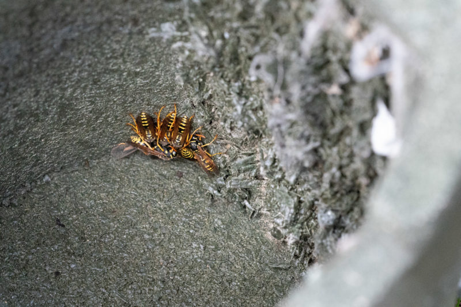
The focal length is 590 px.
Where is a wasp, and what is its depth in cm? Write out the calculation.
Pixel: (142, 148)
Edge pixels: (112, 148), (177, 153)
Span in the image = √((177 - 112)² + (153 - 148)²) = 65 px
True span ≈ 1.8 cm
Distance = focal length · true span / span in the image = 590 · 1.8 / 65 = 16.3 cm
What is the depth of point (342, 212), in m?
0.140
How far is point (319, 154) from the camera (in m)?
0.137
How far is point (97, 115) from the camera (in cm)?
15.3
